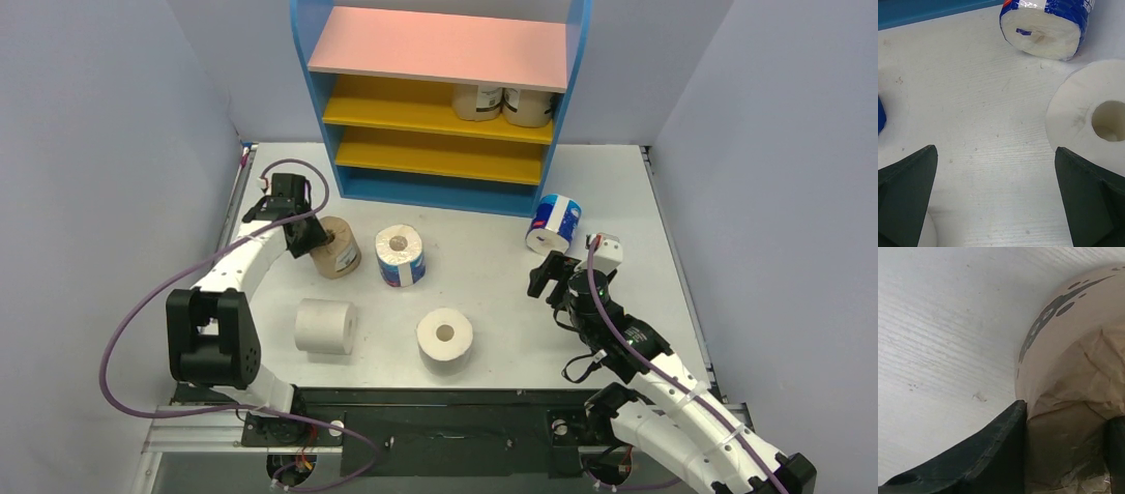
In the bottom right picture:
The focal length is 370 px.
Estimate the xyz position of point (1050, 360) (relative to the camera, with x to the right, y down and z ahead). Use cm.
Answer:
(1.7, -0.3, 12.6)

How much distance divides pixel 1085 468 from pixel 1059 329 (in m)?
0.053

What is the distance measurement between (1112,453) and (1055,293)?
128 millimetres

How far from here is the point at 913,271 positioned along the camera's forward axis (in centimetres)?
22.1

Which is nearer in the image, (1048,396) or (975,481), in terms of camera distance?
(975,481)

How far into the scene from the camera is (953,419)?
251 millimetres

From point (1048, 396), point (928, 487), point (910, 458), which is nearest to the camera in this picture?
point (928, 487)

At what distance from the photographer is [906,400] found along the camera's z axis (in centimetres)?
24.7

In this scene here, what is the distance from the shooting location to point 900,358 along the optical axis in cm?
23.8

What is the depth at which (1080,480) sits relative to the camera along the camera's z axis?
0.129 metres

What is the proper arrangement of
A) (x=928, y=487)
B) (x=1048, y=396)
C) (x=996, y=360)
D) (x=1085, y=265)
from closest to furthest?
(x=928, y=487), (x=1048, y=396), (x=1085, y=265), (x=996, y=360)

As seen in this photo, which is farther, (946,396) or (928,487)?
(946,396)

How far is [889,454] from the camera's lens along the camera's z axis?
0.260 meters

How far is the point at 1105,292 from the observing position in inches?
5.73

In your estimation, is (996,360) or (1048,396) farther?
(996,360)

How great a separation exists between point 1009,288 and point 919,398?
9.0cm

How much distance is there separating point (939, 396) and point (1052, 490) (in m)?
0.131

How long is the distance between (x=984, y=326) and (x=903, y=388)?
6.4 centimetres

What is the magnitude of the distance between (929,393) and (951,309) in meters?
0.055

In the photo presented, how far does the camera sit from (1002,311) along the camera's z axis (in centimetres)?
22.7

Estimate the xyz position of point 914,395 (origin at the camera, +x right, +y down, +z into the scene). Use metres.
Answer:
(-0.052, 0.016, 0.246)

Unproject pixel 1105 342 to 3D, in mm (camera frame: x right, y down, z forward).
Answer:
(33, -9, 114)

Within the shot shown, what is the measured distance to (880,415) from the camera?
251mm
